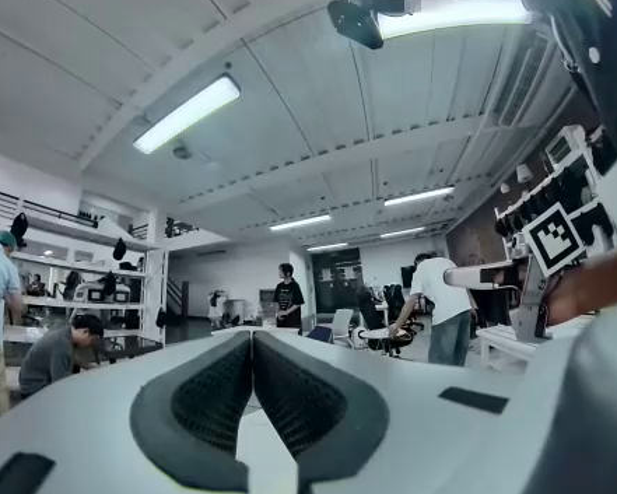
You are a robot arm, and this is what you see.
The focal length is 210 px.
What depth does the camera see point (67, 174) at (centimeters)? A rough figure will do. Approximately 154 centimeters.
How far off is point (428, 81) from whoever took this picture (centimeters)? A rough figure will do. Approximately 167 centimeters.
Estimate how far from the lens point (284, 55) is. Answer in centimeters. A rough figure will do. Approximately 128 centimeters.
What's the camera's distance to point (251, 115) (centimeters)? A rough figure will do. Approximately 184 centimeters.
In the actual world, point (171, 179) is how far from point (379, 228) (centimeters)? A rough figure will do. Approximately 520 centimeters.
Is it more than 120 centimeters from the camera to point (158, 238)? Yes.
